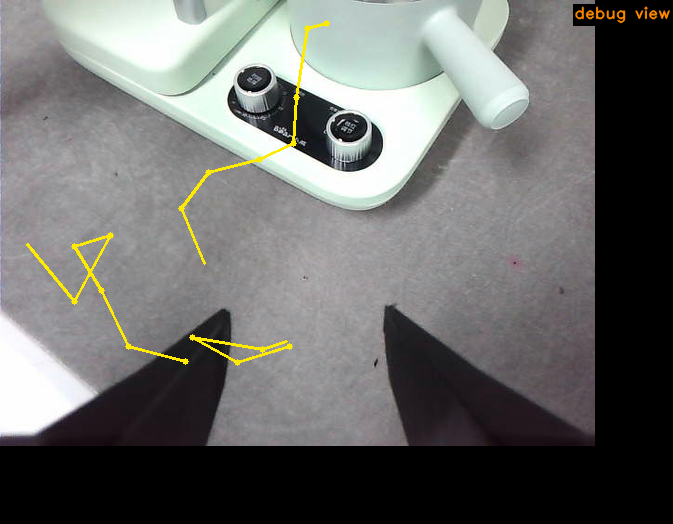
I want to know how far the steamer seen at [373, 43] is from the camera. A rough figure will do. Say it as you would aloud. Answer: twenty-nine centimetres
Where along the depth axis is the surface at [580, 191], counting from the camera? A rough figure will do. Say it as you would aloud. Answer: thirty-five centimetres
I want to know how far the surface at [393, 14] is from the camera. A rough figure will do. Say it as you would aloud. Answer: twenty-seven centimetres
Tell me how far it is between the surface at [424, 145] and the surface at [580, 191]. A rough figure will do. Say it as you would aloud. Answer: fifteen centimetres
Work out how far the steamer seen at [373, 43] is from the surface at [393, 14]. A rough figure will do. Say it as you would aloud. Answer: three centimetres
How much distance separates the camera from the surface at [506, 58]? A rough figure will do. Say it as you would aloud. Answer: forty-one centimetres
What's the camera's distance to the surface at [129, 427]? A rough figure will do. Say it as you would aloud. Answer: seven centimetres
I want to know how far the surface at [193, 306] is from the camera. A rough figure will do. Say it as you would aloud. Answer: thirty-three centimetres
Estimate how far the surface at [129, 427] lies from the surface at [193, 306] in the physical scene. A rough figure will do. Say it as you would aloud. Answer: twenty-seven centimetres
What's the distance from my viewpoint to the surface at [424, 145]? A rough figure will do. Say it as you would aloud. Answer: thirty-one centimetres
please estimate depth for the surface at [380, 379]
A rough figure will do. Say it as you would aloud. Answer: thirty centimetres
